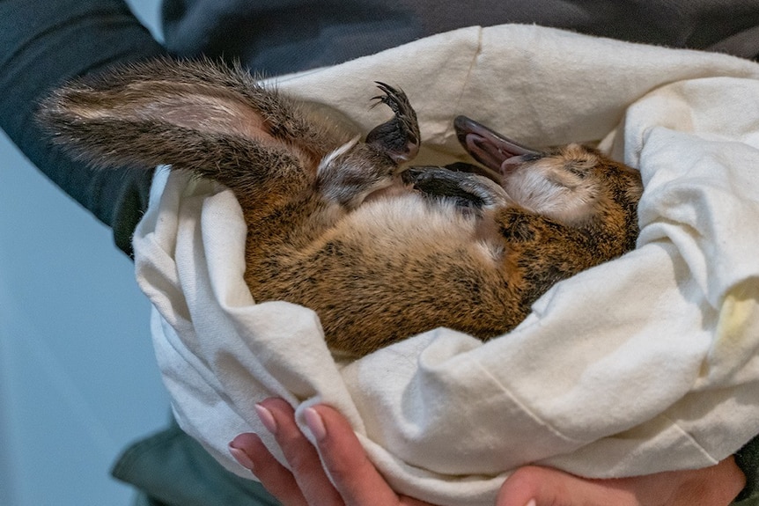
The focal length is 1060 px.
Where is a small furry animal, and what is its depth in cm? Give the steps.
Pixel: (360, 200)
Endpoints: (43, 107), (629, 248)
Apparent size = √((629 - 43)² + (248 - 107)²) = 603 px
True size ≈ 34.0 cm
Depth = focal length × true size / apparent size = 1060 × 34.0 / 603 = 59.8 cm
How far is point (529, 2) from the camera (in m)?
0.657
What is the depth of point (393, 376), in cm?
53.6
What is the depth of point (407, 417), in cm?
52.5
